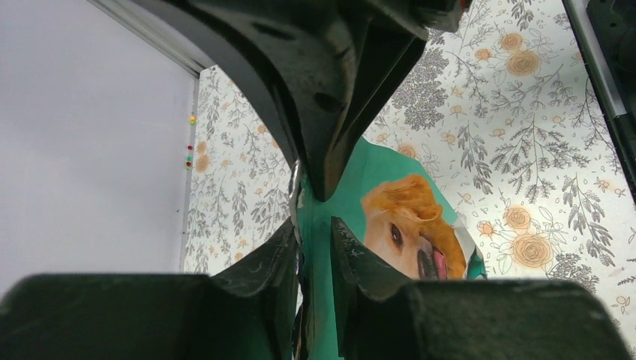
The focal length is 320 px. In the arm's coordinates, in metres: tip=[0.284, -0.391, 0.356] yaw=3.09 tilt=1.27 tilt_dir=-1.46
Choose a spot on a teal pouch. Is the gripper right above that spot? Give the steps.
Teal pouch: at (394, 209)
Where the gripper would land: (434, 275)
Gap right in the image ≈ 0.021 m (as if seen from straight overhead; perspective puts the point's pixel left of the landing spot)
Gap up in the image ≈ 0.020 m
Image right, in the arm's axes = (cos(yaw), sin(yaw)) = (cos(3.09), sin(3.09)) = (-0.999, 0.052)
Image up, in the arm's axes = (-sin(yaw), cos(yaw)) = (-0.052, -0.999)
Move = gap right × image right + gap up × image up = 0.021 × (-0.999, 0.052) + 0.020 × (-0.052, -0.999) = (-0.022, -0.019) m
Target = tip + move = (0.284, -0.391) + (-0.022, -0.019) = (0.262, -0.410) m
Length of the move = √((-0.022)² + (-0.019)²) = 0.029 m
Lined up (within 0.02 m)? 0.029 ≥ 0.02, so no
